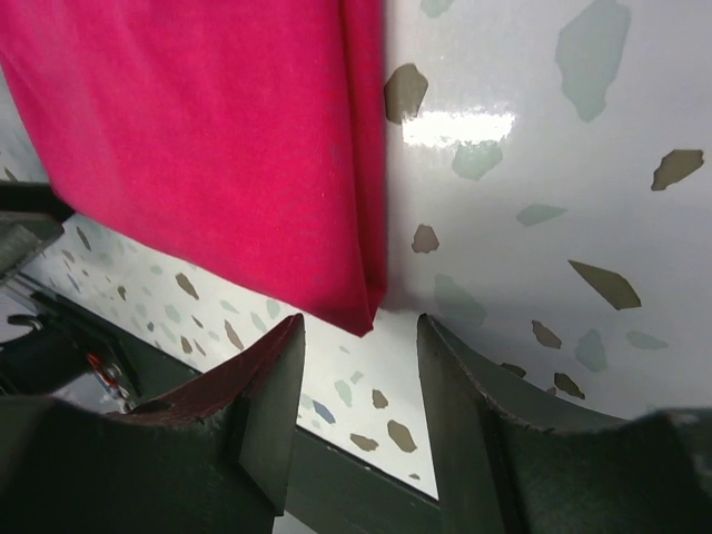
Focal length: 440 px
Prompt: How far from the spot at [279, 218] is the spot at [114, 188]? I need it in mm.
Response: 106 millimeters.

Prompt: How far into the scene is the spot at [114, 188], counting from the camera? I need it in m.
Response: 0.200 meters.

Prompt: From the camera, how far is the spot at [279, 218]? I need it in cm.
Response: 14.5 centimeters.

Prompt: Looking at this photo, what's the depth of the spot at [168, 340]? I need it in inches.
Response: 12.6 inches.

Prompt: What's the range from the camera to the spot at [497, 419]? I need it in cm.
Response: 6.4 centimeters.

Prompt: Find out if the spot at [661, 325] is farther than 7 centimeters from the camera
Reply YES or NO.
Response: YES.

